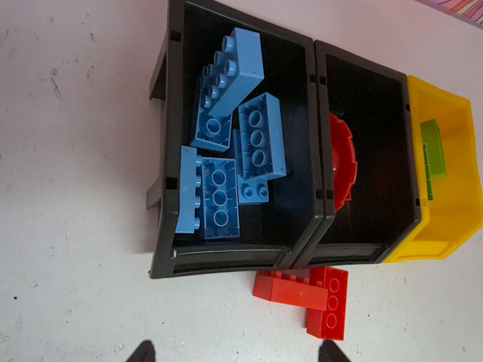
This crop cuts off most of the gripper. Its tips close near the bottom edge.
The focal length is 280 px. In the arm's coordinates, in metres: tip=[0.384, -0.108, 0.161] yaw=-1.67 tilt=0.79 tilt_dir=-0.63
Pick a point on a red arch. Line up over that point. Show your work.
Red arch: at (342, 163)
Spot straight below the gripper: (154, 301)
Gap right in the image ≈ 0.153 m
Gap up in the image ≈ 0.112 m
Image right, in the arm's axes = (cos(yaw), sin(yaw)) = (cos(-1.67), sin(-1.67)) = (-0.099, -0.995)
Image up, in the arm's axes = (-sin(yaw), cos(yaw)) = (0.995, -0.099)
Move = gap right × image right + gap up × image up = 0.153 × (-0.099, -0.995) + 0.112 × (0.995, -0.099) = (0.096, -0.163) m
Target = tip + move = (0.384, -0.108) + (0.096, -0.163) = (0.480, -0.271) m
Length of the move = √(0.096² + (-0.163)²) = 0.189 m
Lined up before the move (within 0.02 m)? 0.189 ≥ 0.02, so no
